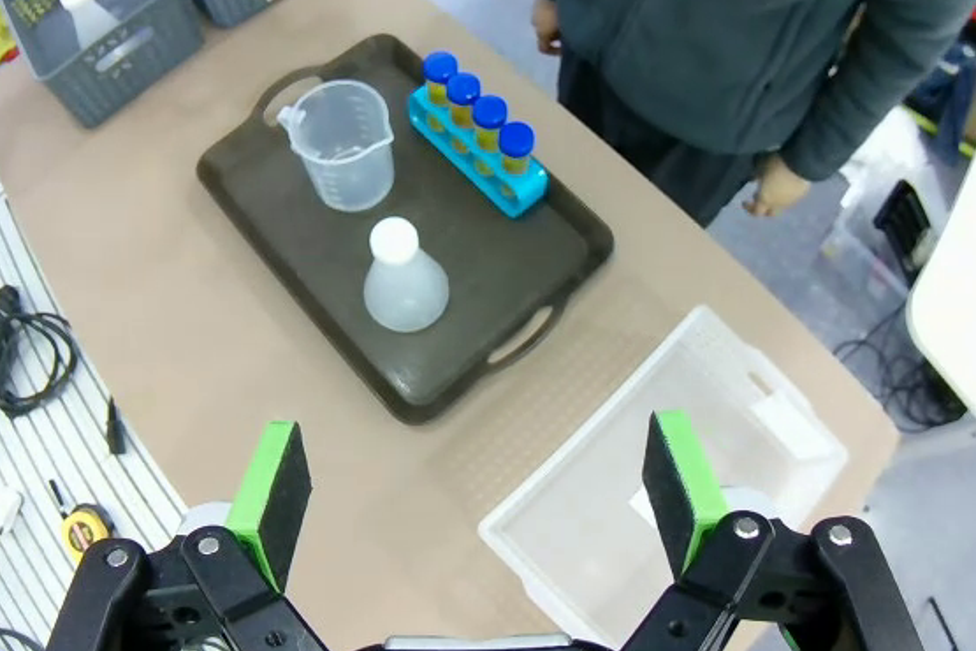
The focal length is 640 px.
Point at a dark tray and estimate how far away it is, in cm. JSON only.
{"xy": [510, 268], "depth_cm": 65.1}
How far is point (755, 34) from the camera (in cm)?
55.3
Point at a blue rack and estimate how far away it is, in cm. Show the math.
Position in the image: (514, 194)
Endpoints: (418, 90), (536, 201)
Size in pixels = √((536 - 418)² + (201 - 90)²) = 162 px
Physical size ≈ 17.4 cm
Distance from the camera = focal length × physical size / size in pixels = 640 × 17.4 / 162 = 68.7 cm
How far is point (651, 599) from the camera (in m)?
0.523
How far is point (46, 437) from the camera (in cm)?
69.6
